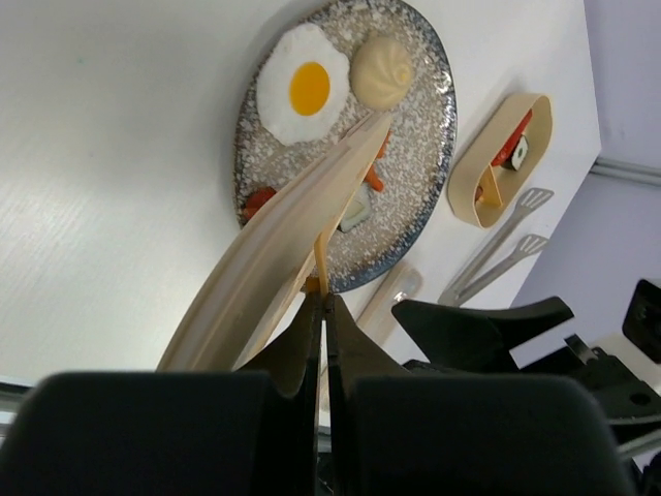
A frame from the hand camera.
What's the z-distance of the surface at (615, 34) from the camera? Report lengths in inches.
About 23.8 inches from the camera.
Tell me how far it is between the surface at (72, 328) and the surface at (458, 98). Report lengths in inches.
Around 17.3 inches, point to point.
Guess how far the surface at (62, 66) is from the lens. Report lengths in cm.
Its depth is about 22.4 centimetres.
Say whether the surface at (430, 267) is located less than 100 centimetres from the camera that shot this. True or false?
True.
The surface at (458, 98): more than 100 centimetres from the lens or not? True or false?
False.
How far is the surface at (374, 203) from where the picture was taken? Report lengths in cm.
Maybe 42.4 centimetres.
